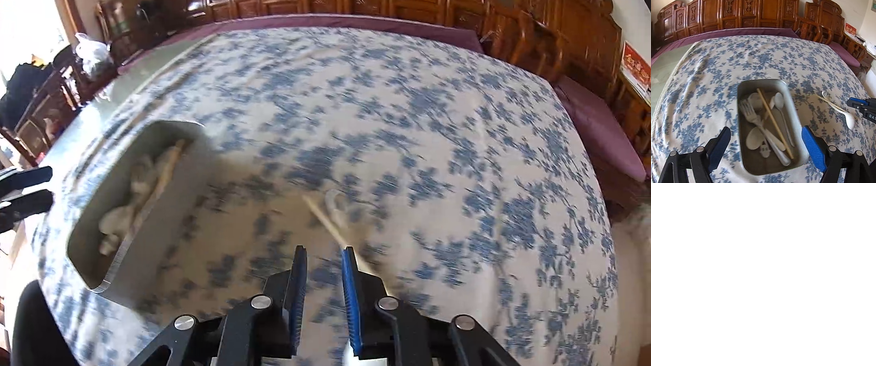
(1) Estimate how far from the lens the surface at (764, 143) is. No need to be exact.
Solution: 20 centimeters
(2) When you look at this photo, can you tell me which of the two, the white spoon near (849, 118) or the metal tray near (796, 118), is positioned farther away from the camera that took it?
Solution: the white spoon
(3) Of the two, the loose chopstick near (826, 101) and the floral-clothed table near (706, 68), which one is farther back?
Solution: the floral-clothed table
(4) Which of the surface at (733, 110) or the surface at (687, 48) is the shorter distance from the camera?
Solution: the surface at (733, 110)
